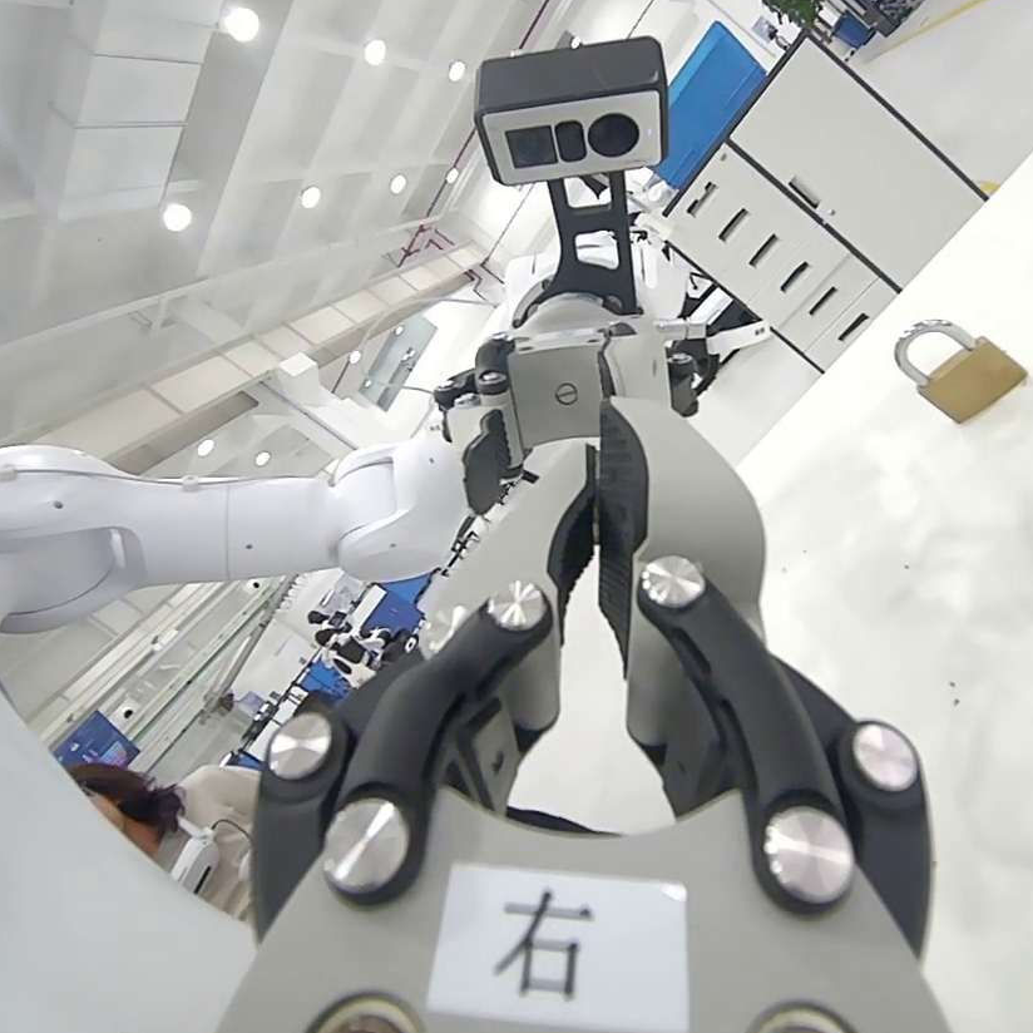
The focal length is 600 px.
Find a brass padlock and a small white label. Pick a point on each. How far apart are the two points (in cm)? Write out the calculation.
Brass padlock: pixel (979, 371), depth ≈ 31.3 cm
Small white label: pixel (528, 945), depth ≈ 4.7 cm
Difference in the image plane ≈ 23.7 cm
Depth difference = 31.3 - 4.7 = 26.6 cm
Distance = √(difference in the image plane² + depth difference²) = √(23.7² + 26.6²) = 35.6 cm
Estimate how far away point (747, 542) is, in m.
0.097
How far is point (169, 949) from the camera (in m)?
0.303
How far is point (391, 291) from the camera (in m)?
6.126
